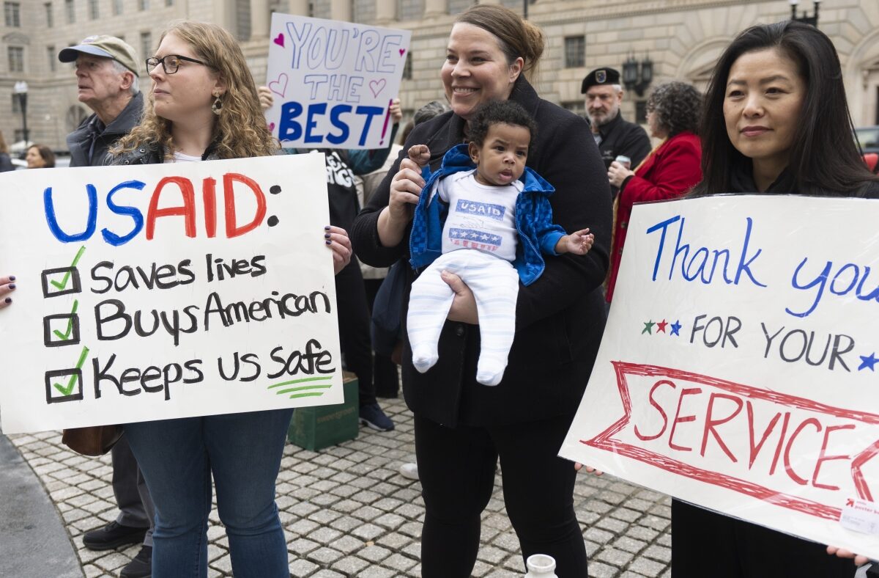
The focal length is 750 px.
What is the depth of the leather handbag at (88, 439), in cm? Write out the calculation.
Edges: (61, 441), (122, 436)
Real size ~ 18.1 cm
Apparent size = sqrt((122 - 61)**2 + (441 - 436)**2) = 61 px
Distance = focal length * real size / apparent size = 750 * 18.1 / 61 = 222.5 cm
